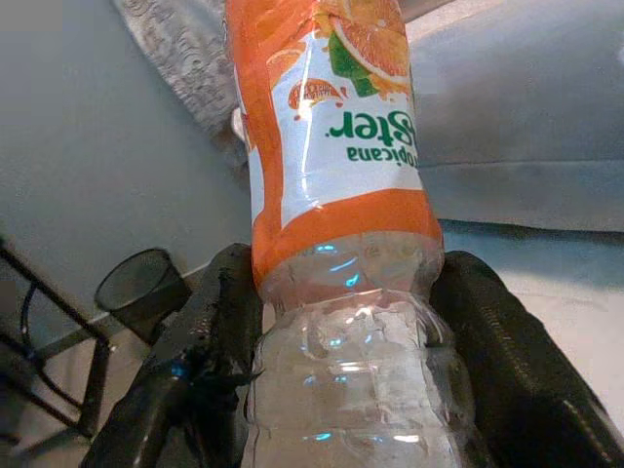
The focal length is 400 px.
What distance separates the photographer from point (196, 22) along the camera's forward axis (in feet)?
2.812

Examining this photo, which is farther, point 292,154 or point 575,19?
point 575,19

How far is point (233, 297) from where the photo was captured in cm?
7.8

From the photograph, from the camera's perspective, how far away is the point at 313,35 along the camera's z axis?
8.4cm

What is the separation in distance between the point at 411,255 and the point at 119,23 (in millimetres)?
1121

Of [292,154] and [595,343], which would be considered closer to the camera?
[292,154]

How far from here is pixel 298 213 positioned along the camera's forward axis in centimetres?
7.5

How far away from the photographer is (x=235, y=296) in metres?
0.078

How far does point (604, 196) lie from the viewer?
0.720 ft

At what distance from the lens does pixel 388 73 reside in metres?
0.090

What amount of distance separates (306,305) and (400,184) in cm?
3.0

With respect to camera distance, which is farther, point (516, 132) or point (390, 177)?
point (516, 132)

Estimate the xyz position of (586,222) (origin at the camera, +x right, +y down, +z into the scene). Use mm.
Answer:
(167, -4, 238)

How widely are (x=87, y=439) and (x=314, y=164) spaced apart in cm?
127.4

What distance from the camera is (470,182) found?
0.254 metres

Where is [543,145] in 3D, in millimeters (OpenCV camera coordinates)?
(130, -47, 220)

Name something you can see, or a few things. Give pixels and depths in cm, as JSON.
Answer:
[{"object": "orange bottle", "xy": [336, 136], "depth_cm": 7.9}]

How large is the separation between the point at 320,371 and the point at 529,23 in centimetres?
25.3
